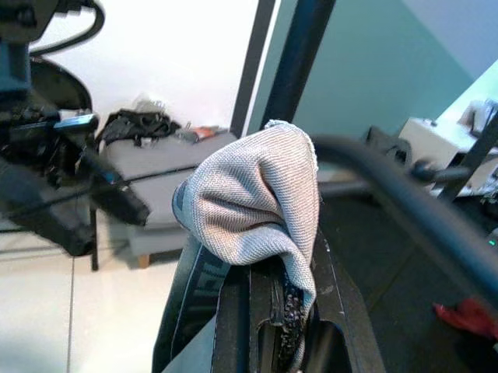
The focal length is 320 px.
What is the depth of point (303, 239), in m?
0.073
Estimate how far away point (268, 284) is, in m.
0.072
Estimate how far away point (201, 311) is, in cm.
11.2
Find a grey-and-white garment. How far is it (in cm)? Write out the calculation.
Pixel: (247, 203)
Endpoints: (234, 264), (312, 143)
Span in the image = √((312 - 234)² + (264 - 143)²) = 144 px
Actual span ≈ 3.4 cm
Distance from the camera = focal length · actual span / span in the image = 320 · 3.4 / 144 = 7.6 cm
